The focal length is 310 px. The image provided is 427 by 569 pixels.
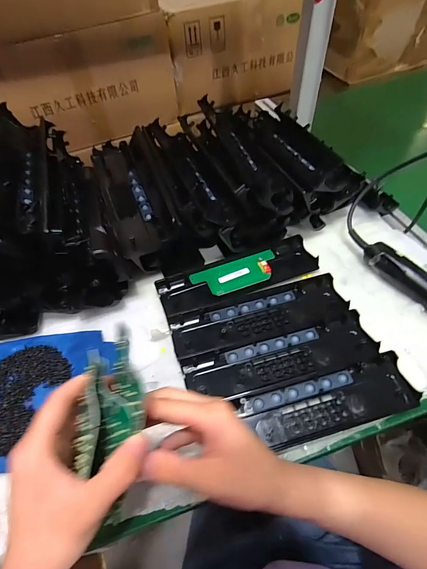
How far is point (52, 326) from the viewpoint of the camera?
44.5 centimetres

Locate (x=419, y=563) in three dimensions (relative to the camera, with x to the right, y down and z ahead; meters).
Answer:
(0.169, 0.229, 0.230)

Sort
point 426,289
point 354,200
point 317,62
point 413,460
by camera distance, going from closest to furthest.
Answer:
point 426,289 → point 354,200 → point 317,62 → point 413,460

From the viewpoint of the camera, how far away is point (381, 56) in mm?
1243

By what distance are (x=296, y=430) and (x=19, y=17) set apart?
3.542ft

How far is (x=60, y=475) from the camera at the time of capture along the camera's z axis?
18.0 cm

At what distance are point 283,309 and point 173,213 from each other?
0.210 meters

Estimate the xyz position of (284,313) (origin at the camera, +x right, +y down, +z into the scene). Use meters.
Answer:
(0.101, 0.046, 0.437)

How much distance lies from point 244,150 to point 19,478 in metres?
0.530

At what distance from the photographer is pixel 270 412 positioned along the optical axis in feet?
1.145

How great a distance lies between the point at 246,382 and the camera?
0.372 m

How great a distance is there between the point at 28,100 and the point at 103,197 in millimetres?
636

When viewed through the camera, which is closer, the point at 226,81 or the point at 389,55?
the point at 226,81

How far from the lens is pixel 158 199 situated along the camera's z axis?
489 mm

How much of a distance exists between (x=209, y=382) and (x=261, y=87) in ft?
3.628

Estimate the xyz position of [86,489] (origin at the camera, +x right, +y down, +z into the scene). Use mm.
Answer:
(-80, 130, 177)

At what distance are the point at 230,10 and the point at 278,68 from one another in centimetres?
22.6

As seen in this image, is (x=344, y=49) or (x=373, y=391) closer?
(x=373, y=391)

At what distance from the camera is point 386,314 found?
421 millimetres

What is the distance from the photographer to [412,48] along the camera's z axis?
1.304 m

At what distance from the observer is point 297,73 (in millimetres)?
623

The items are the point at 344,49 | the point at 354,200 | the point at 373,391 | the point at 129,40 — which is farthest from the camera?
the point at 344,49
